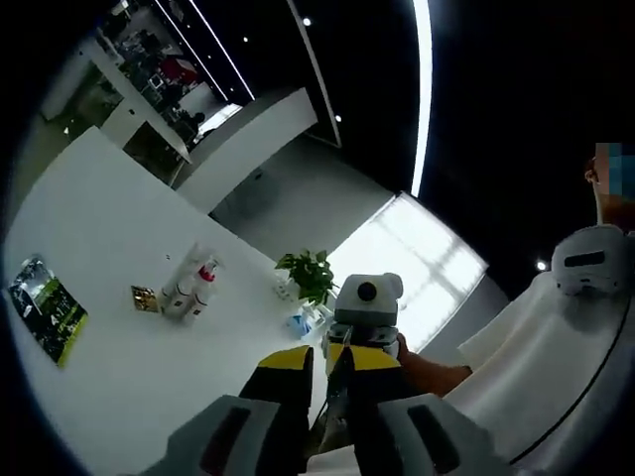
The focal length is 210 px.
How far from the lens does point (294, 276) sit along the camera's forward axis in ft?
4.070

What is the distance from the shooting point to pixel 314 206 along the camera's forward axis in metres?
3.055

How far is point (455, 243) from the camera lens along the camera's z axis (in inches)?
98.14

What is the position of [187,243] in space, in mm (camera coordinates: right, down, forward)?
(-520, -31, 655)

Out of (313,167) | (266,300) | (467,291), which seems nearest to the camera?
(266,300)

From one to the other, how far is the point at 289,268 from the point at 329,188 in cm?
211.4

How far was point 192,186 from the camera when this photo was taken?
2.234 meters

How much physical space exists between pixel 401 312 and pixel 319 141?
3.228 meters

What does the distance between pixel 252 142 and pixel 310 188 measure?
1.170 metres

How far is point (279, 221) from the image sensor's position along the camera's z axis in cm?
308.1

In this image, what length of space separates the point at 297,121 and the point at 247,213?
1.668 meters

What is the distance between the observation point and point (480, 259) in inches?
92.15

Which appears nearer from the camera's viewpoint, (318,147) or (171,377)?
(171,377)

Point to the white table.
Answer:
(119, 367)

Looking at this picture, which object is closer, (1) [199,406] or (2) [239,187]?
(1) [199,406]

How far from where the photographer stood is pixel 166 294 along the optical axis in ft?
1.093

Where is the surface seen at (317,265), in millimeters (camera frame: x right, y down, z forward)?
(-55, 83, 1287)

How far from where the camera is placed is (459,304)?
2224 mm
